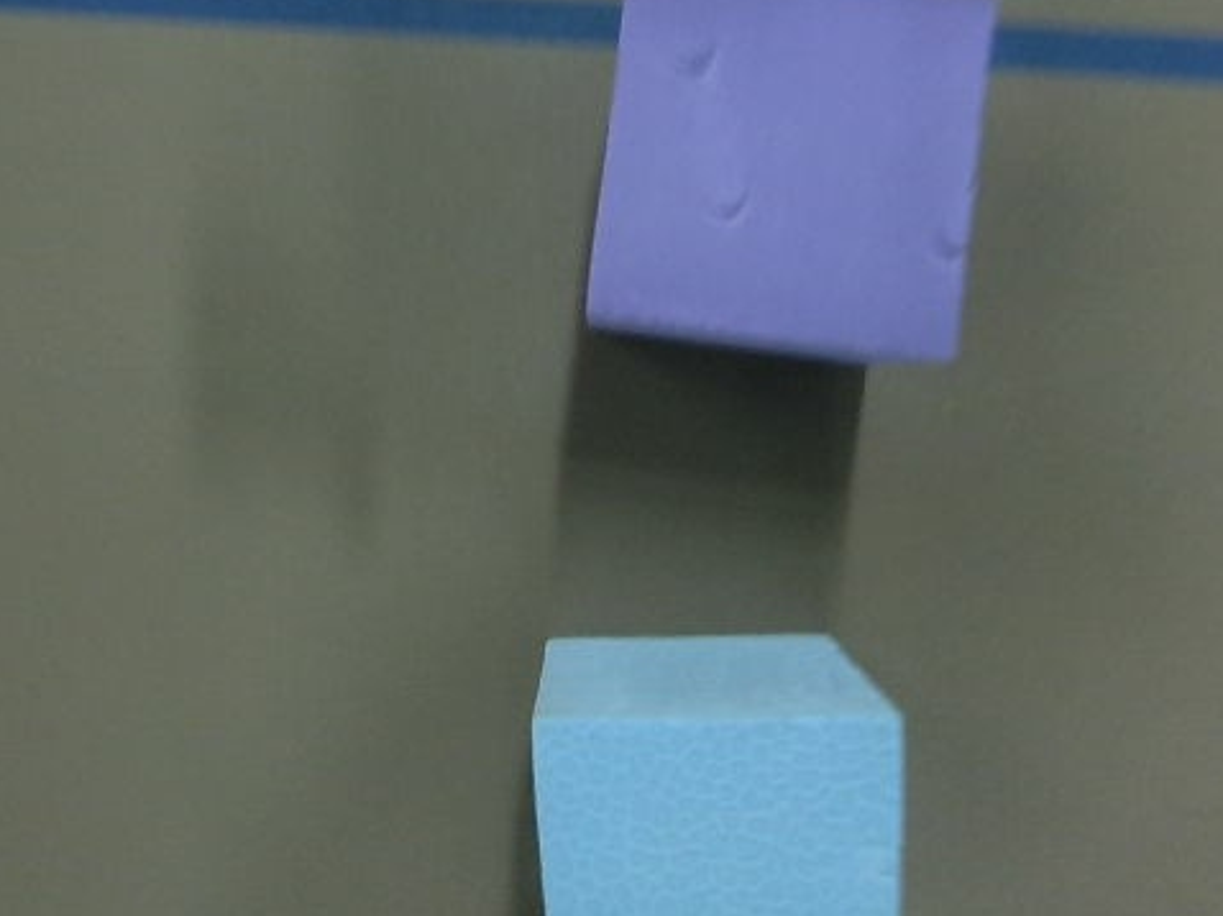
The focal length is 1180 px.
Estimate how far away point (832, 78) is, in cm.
21.1
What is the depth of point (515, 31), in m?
0.28
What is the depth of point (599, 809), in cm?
19.2
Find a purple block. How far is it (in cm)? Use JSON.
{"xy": [789, 157], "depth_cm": 21.1}
